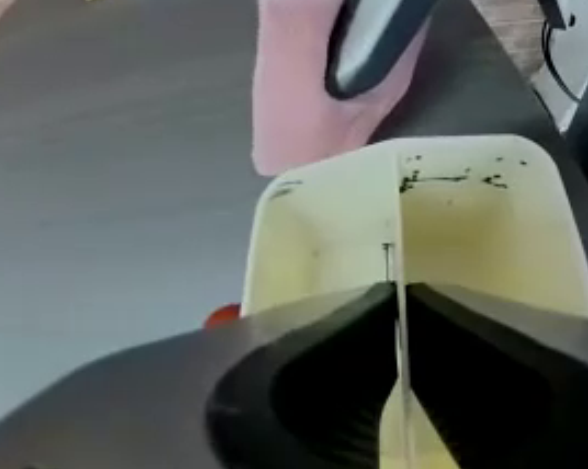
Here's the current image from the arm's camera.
Question: Is the spot at (132, 340) more in the foreground than the spot at (266, 1)? Return JSON.
Answer: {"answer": false}

Question: Range to the spot at (110, 264) in centimeters? Return JSON.
Answer: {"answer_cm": 24.3}

Question: Distance from the spot at (266, 1) to the spot at (110, 264) in centimeters? Return JSON.
Answer: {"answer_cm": 21.3}

Question: Estimate depth: the spot at (187, 268). Use centimeters. Return JSON.
Answer: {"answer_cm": 22.7}

Question: How much distance lies between the spot at (464, 25) and the spot at (538, 18), point to point in centimeters? Return JSON.
Answer: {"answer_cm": 70.9}

Question: Estimate how far the spot at (132, 340) lies from the spot at (536, 18) in the physical scene. Use centimeters. Return JSON.
Answer: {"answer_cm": 104.5}

Question: Where along the depth axis is the spot at (536, 18), counting from the camera in centimeters? Return JSON.
Answer: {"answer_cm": 59.5}

